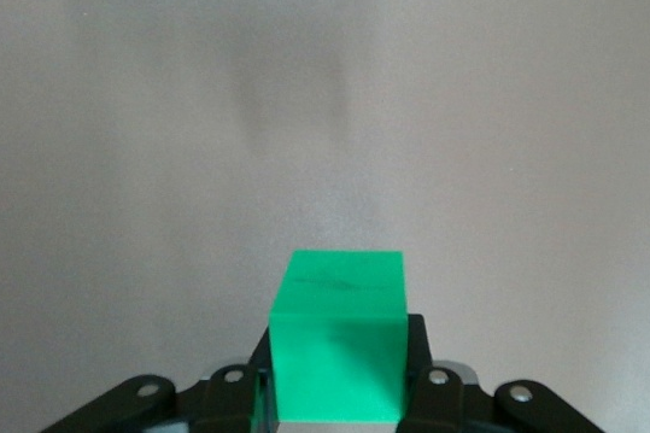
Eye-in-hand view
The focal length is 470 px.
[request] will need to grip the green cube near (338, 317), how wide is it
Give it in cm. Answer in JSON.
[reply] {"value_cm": 3.4}
